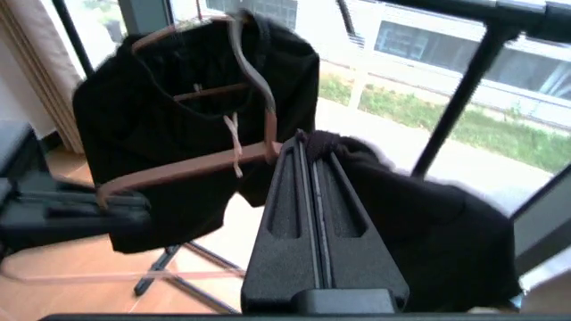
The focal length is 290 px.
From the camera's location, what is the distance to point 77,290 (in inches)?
42.09

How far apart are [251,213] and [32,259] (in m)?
0.90

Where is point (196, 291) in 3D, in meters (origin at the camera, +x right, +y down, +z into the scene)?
(-0.350, 0.522, 1.149)

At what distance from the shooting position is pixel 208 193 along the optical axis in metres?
0.61

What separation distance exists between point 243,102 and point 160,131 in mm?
153

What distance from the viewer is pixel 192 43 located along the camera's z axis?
1.514 feet

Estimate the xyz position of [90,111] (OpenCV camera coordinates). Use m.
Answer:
(-0.295, -0.077, 0.435)

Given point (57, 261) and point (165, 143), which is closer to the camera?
point (165, 143)

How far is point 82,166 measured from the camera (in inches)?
59.52

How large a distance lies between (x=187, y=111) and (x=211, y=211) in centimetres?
28.7

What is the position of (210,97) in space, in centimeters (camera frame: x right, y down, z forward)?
(-12.9, -11.2, 50.2)

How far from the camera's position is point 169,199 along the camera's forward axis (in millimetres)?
580

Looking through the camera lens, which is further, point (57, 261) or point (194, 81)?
point (57, 261)

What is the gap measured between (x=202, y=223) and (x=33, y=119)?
4.625 ft

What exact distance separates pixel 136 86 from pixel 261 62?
201 mm

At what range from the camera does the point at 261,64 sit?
491mm

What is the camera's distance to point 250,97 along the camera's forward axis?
50.4 cm

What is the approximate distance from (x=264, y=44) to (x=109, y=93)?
0.25m

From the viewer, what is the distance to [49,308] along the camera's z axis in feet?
3.34

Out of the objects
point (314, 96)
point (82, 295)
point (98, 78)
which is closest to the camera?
point (98, 78)

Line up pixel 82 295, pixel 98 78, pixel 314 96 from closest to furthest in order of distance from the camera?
pixel 98 78 < pixel 314 96 < pixel 82 295

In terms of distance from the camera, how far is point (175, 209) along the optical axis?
605mm
